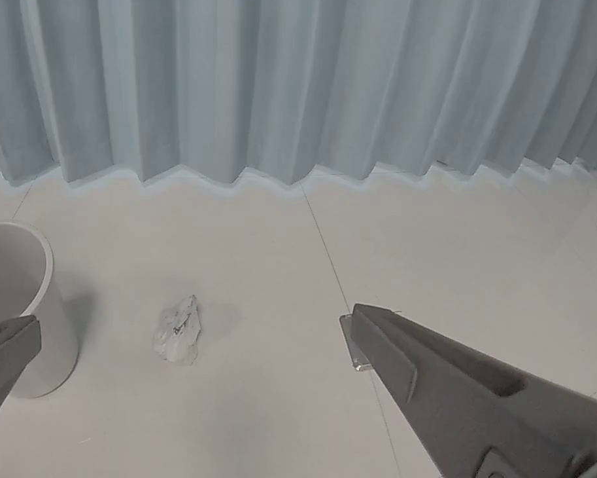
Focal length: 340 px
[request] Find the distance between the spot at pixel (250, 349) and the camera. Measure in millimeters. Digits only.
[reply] 621
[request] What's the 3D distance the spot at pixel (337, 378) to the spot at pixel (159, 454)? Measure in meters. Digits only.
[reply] 0.315
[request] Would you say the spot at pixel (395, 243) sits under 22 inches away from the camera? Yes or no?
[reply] no
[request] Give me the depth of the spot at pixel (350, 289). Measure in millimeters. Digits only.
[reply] 757
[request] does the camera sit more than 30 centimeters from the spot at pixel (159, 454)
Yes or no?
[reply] yes
